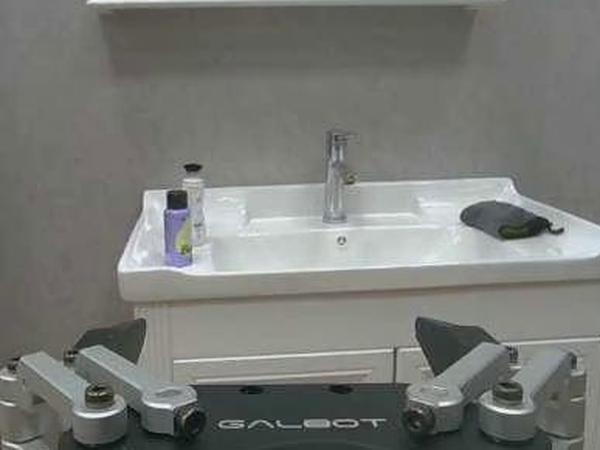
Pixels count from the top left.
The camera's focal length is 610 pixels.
Guess how far the towel near (503,219) is from the lens. Give it in feet. Write numbers in words. Answer: Four feet
Tell me the distance between the camera and the surface at (389,33). Give it in feet. Write numbers in words. Answer: Four feet
Find the distance between the surface at (588,179) and the camera. Give it in feet. Write numbers in words. Answer: Five feet
Relative to the camera, is the surface at (548,318) nearer than the surface at (131,163)? Answer: Yes
